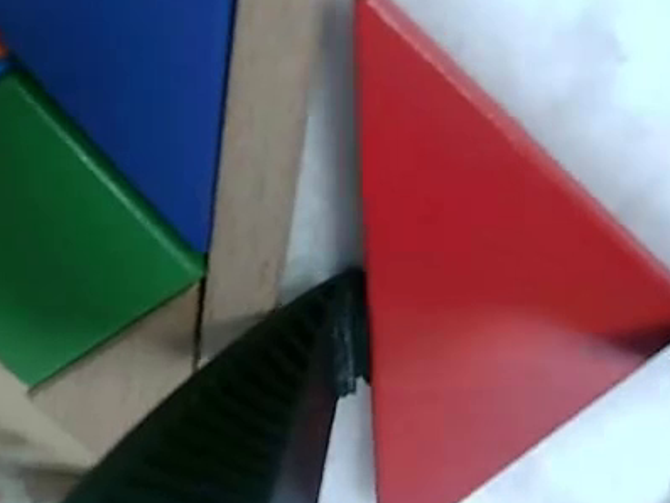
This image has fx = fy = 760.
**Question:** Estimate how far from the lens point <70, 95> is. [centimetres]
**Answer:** about 9.6 cm

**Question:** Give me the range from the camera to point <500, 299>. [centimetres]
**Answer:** about 10.5 cm

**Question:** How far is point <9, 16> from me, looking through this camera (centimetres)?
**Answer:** about 9.3 cm

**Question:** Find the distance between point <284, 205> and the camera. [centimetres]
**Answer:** about 10.2 cm

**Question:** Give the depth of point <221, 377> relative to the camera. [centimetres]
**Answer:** about 10.0 cm

